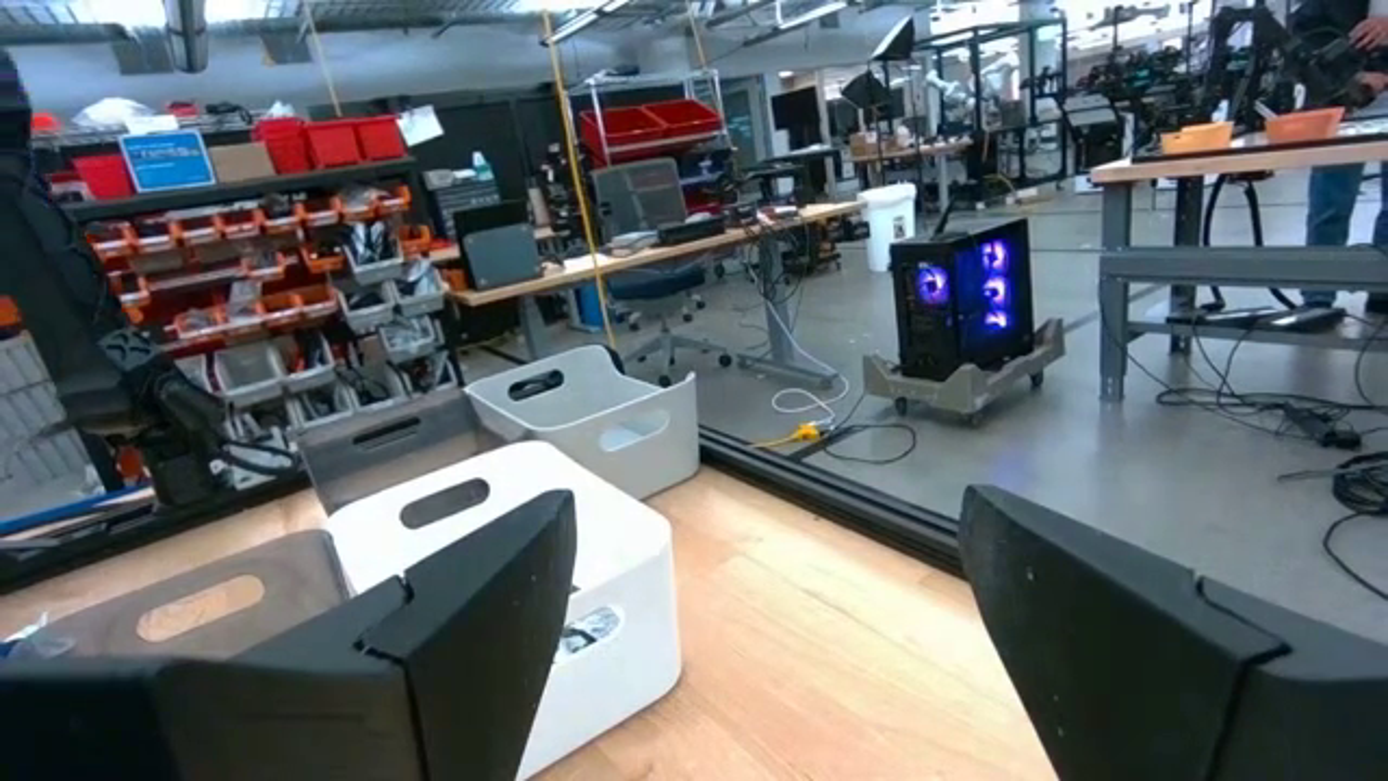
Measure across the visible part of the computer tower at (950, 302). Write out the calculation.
True size ≈ 53.1 cm
Endpoints: (897, 307), (1031, 295)
Apparent size = √((1031 − 897)² + (307 − 295)²) = 135 px
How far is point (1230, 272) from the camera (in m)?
2.02
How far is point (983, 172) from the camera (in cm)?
452.2
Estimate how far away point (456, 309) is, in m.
2.36
